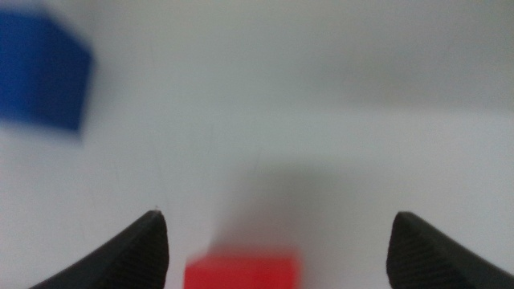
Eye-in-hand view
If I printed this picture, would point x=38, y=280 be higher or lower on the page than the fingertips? lower
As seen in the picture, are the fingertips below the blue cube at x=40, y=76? yes
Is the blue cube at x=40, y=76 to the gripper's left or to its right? left
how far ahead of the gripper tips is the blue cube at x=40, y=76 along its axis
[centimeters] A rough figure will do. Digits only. 7
